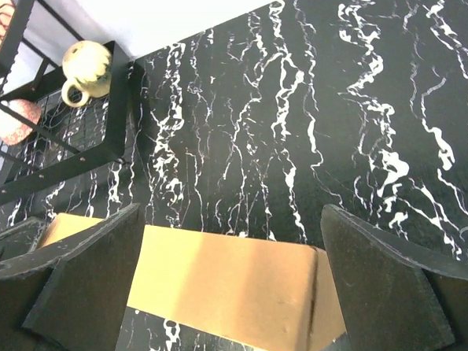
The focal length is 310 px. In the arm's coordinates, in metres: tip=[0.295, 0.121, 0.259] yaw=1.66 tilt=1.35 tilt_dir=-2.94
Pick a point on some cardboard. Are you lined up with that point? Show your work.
Cardboard: pixel (262, 294)
Where the gripper would land, going straight down: (269, 236)
Error right in the picture ≈ -0.004 m
Error up in the picture ≈ -0.035 m
Picture right, in the arm's axes = (cos(yaw), sin(yaw)) = (cos(1.66), sin(1.66)) = (-0.089, 0.996)
Picture up, in the arm's axes = (-sin(yaw), cos(yaw)) = (-0.996, -0.089)
Move = error right × picture right + error up × picture up = -0.004 × (-0.089, 0.996) + (-0.035) × (-0.996, -0.089) = (0.035, -0.001) m
New position = tip + move = (0.295, 0.121) + (0.035, -0.001) = (0.330, 0.120) m
Distance to move = √(0.035² + (-0.001)²) = 0.035 m
Lined up (within 0.02 m)? 0.035 ≥ 0.02, so no
